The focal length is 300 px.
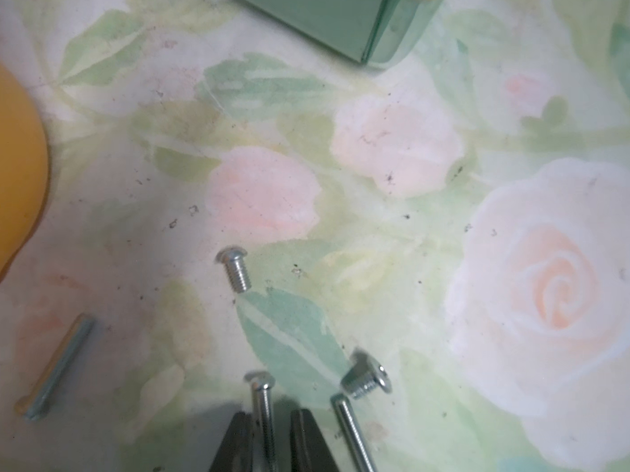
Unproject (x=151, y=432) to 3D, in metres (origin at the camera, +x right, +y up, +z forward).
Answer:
(-0.054, -0.060, 0.090)

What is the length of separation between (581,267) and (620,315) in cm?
1.9

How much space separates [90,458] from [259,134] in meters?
0.116

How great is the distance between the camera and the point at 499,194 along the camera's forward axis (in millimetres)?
113

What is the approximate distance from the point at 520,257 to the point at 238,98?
0.110 metres

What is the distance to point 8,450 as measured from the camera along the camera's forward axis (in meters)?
0.084

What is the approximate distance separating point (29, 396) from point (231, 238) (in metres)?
0.082

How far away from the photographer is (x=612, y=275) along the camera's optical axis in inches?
4.55

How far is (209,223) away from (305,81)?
5.8 cm

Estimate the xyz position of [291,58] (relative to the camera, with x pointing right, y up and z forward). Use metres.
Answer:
(-0.009, 0.060, 0.109)

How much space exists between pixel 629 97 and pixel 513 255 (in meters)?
0.068

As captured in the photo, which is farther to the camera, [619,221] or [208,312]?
[619,221]

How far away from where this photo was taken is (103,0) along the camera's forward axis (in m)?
0.103

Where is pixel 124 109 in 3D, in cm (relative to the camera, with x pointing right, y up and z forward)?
(-6.9, 4.3, 10.0)

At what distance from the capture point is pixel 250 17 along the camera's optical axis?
0.356 feet

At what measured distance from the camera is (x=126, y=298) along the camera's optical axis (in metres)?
0.094

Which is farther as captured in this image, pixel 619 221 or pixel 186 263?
pixel 619 221

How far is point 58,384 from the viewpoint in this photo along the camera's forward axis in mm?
88

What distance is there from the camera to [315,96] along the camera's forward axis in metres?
0.109

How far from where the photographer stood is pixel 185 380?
9.3 cm
